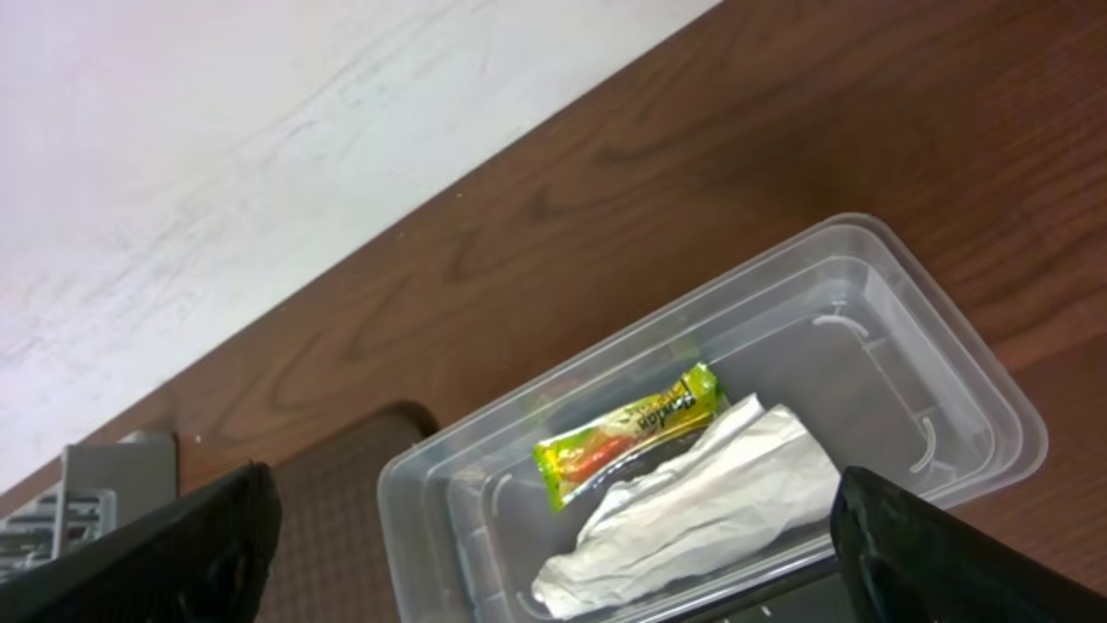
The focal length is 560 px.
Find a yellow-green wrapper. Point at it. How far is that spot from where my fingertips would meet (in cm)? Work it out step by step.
Where the fingertips would meet: pixel (547, 515), depth ≈ 9.5 cm
Yellow-green wrapper: pixel (582, 452), depth ≈ 36.6 cm
Forward = object depth − fingertip depth = 36.6 − 9.5 = 27.1 cm
Right of the fingertips ≈ 2.2 cm
Down from the fingertips ≈ 5.9 cm
Distance = √(forward² + right² + down²) = √(27.1² + 2.2² + 5.9²) = 27.8 cm
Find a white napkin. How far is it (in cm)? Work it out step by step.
Pixel: (682, 520)
Edges: (647, 476), (709, 569)
Size in the image = √((709 − 647)² + (569 − 476)²) = 112 px
Physical size ≈ 6.2 cm
Distance = focal length × physical size / size in the image = 560 × 6.2 / 112 = 31.0 cm
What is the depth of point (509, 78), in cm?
46.6
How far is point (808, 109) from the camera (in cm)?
40.1
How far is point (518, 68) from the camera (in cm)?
45.9
